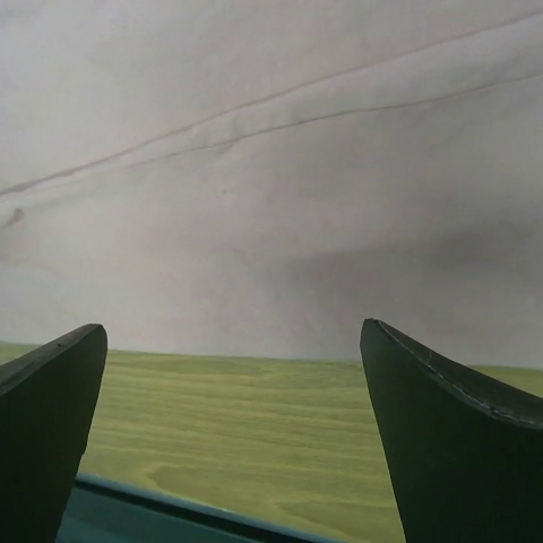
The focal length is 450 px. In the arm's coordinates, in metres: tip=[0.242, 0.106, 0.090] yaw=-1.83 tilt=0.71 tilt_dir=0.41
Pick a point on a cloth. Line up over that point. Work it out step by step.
Cloth: pixel (249, 178)
Going straight down, the gripper lands at: (305, 273)
Offset right in the image: about -0.027 m
Offset up in the image: about 0.042 m
Image right, in the arm's axes = (cos(yaw), sin(yaw)) = (cos(-1.83), sin(-1.83)) = (-0.256, -0.967)
Image up, in the arm's axes = (-sin(yaw), cos(yaw)) = (0.967, -0.256)
Move = offset right * image right + offset up * image up = -0.027 * (-0.256, -0.967) + 0.042 * (0.967, -0.256) = (0.048, 0.015) m
New position = tip + move = (0.242, 0.106) + (0.048, 0.015) = (0.290, 0.121) m
Length of the move = sqrt(0.048^2 + 0.015^2) = 0.050 m
Lined up before moving (within 0.02 m)? 0.050 >= 0.02, so no
